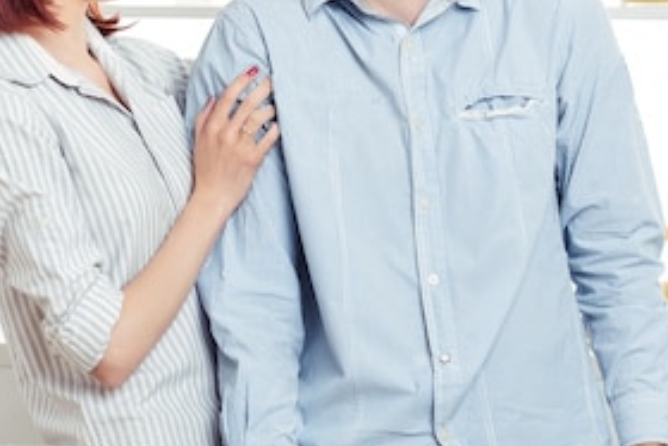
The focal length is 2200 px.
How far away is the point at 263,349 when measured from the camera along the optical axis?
8.75 ft

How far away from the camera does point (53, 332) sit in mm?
2539

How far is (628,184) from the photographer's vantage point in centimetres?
280

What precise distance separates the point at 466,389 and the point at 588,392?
0.19 m

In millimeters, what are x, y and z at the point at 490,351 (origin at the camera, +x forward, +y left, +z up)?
(2717, -192, -158)

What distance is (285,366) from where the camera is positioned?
269 centimetres

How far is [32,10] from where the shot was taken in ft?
8.69

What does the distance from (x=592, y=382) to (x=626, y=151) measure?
298mm

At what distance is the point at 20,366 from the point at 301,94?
487 mm

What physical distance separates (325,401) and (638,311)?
16.4 inches

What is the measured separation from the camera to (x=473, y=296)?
8.88 feet

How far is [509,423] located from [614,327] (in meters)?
0.20

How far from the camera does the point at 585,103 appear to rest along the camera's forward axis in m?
2.79

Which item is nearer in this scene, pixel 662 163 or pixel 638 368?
pixel 638 368

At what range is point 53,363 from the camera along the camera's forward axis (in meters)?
2.65

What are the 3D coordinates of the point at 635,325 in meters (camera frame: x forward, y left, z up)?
(2.80, -0.38, -0.13)

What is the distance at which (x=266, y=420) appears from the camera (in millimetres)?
2634

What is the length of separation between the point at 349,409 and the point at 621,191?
443 millimetres

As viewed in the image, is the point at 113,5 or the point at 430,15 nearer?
the point at 430,15

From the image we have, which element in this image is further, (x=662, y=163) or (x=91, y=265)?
(x=662, y=163)

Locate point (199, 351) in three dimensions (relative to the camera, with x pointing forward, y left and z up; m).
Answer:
(2.70, 0.17, -0.16)
